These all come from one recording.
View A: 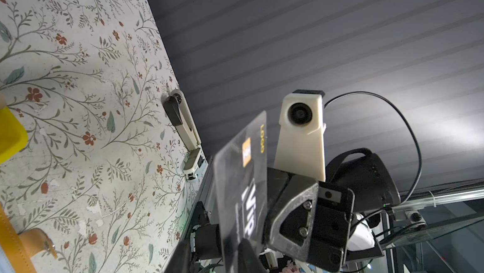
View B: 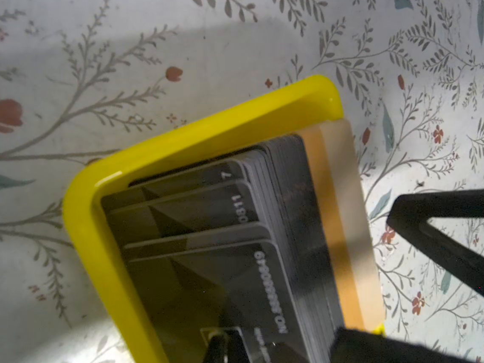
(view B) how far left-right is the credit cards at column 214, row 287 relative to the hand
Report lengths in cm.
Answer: left: 0.2
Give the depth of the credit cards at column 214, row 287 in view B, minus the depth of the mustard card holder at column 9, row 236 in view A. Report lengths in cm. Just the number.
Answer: -8.9
